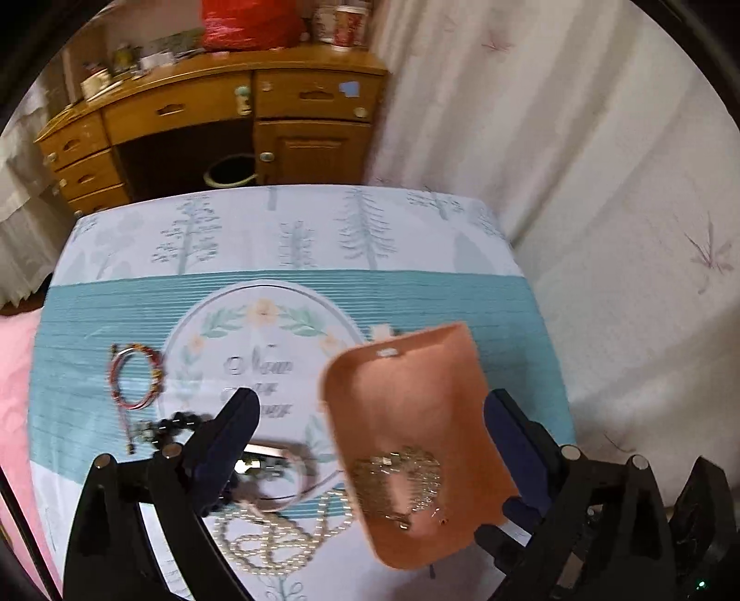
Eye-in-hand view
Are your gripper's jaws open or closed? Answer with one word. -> Open
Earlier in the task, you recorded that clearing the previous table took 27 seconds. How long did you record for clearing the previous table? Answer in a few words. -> 27 seconds
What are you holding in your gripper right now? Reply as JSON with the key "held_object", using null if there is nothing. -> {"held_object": null}
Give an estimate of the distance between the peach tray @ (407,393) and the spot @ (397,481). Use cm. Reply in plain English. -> The vector from the peach tray @ (407,393) to the spot @ (397,481) has a length of 7.8 cm.
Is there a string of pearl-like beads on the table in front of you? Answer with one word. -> Yes
